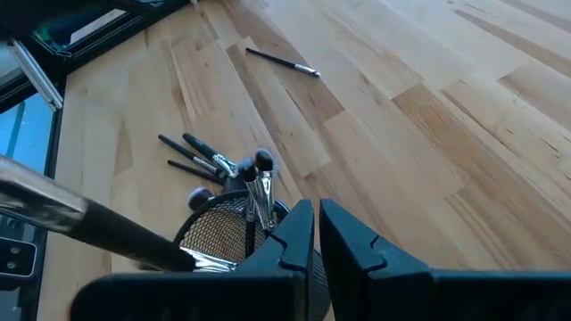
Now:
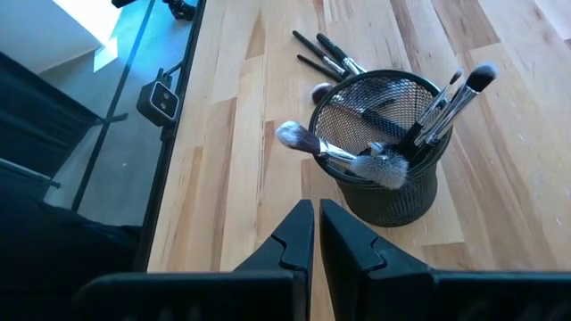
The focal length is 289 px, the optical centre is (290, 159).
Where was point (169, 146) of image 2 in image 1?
[31, 311]
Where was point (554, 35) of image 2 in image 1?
[383, 97]
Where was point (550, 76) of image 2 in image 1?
[391, 133]
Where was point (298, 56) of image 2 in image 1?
[168, 162]
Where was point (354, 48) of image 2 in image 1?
[222, 141]
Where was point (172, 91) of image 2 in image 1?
[27, 239]
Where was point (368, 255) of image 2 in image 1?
on the gripper
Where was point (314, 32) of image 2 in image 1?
[180, 132]
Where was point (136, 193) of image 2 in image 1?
out of view
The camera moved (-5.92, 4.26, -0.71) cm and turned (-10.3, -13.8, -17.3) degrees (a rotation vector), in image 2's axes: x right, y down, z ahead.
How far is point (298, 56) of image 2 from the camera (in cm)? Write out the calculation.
Match in image 1: (168, 162)
Lens distortion: small
Corrected for the turn = (168, 162) rotated by (10.3, 13.8, 17.3) degrees = (253, 87)
Shift in x = 253 − 298 = -45 px
Pixels from centre = 253 − 290 = -37 px
Depth = (focal length × move right − pixels from centre × move ahead) ÷ shift = (289 × (-5.92) − (-37) × (-0.71)) ÷ (-45) = (-1710.88 − 26.27) ÷ (-45) = -1737.15 ÷ (-45) = 38.6 cm
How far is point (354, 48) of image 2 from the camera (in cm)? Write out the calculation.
Match in image 1: (222, 141)
Lens distortion: small
Corrected for the turn = (222, 141) rotated by (10.3, 13.8, 17.3) degrees = (307, 80)
Shift in x = 307 − 354 = -47 px
Pixels from centre = 307 − 290 = 17 px
Depth = (focal length × move right − pixels from centre × move ahead) ÷ shift = (289 × (-5.92) − 17 × (-0.71)) ÷ (-47) = (-1710.88 − (-12.07)) ÷ (-47) = -1698.81 ÷ (-47) = 36.1 cm
